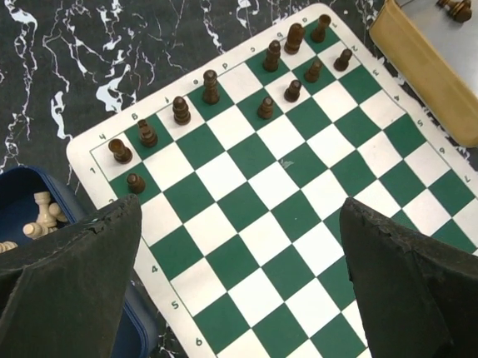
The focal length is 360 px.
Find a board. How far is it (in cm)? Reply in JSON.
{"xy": [272, 191], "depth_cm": 35.0}
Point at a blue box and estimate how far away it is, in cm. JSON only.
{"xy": [2, 209], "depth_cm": 32.0}
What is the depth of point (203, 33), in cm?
40.0
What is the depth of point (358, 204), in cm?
13.2
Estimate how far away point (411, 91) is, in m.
0.397
